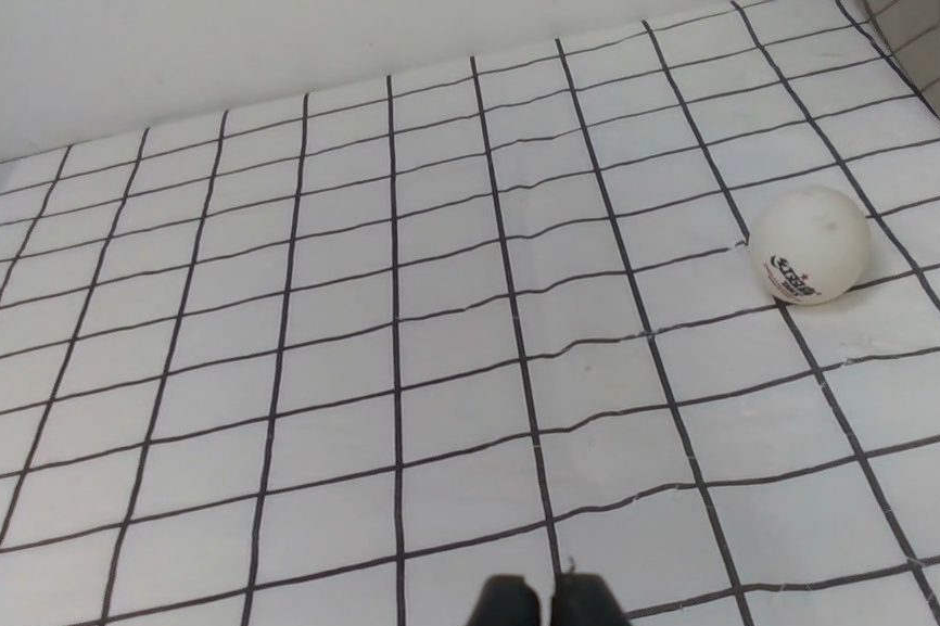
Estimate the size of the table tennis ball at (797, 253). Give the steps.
True size: about 3.8 cm
Edges: (760, 276), (862, 215)
Size in the image = sqrt((862 - 760)^2 + (276 - 215)^2) = 119 px
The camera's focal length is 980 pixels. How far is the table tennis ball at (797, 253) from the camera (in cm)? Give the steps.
Distance from the camera = focal length * true size / size in the image = 980 * 3.8 / 119 = 31.3 cm
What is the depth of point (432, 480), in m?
0.32
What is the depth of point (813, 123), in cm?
42.8
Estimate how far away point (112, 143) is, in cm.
54.6
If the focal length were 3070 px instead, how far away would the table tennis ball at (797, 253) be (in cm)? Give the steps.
Distance from the camera = focal length * true size / size in the image = 3070 * 3.8 / 119 = 98.0 cm
